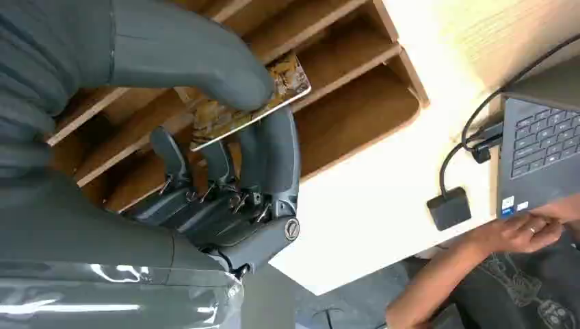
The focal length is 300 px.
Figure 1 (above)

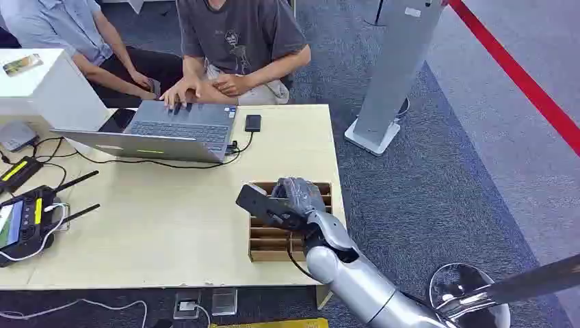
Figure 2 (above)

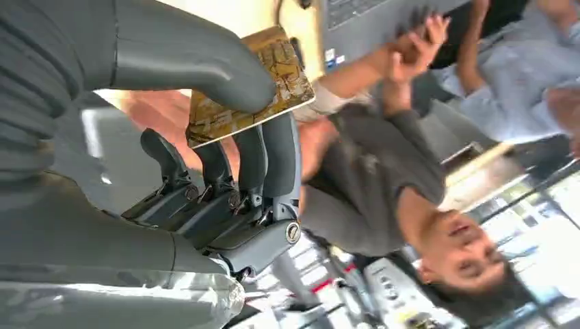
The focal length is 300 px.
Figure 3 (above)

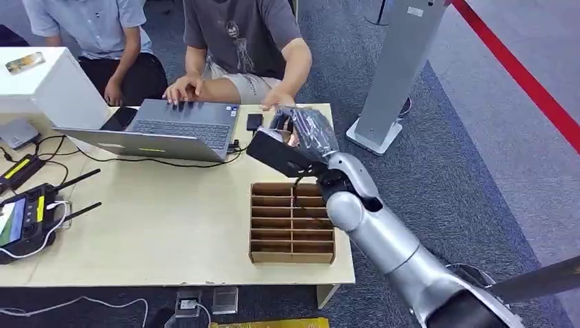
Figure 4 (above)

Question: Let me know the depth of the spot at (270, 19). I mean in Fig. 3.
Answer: 438 mm

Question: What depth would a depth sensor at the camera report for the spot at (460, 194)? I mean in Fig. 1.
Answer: 370 mm

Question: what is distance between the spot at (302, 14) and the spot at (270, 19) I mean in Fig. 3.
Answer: 50 mm

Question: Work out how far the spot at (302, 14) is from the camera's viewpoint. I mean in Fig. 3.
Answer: 448 mm

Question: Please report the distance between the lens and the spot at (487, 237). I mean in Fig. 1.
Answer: 454 mm

